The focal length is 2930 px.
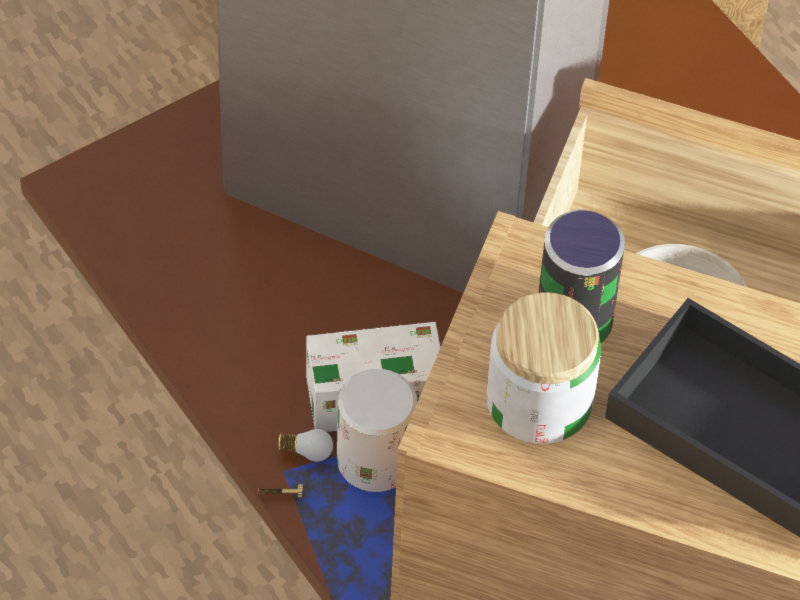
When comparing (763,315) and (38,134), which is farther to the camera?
(38,134)

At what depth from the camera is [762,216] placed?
8.901 feet

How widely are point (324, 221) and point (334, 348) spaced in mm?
193

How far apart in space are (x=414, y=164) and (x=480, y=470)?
1.553 feet

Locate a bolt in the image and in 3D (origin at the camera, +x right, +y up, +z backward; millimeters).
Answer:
[284, 491], at (-110, -182, -2783)

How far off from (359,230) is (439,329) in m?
0.13

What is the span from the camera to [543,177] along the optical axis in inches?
110.56

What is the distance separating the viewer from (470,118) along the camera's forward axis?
2.70 meters

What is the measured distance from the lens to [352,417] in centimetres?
271.4

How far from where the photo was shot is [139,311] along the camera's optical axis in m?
2.91

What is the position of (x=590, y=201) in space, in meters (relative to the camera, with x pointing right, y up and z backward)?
(0.180, 0.093, -2.772)

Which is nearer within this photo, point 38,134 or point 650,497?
point 650,497

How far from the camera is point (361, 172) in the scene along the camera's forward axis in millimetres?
2850

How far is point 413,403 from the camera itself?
2.73 m

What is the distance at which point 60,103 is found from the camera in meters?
4.23

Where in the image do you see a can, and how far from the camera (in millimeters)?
[584,263], 2385 millimeters

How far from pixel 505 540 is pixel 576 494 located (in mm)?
101

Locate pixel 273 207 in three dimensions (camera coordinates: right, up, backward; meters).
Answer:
(-0.128, 0.094, -2.970)

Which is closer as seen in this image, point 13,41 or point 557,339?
point 557,339
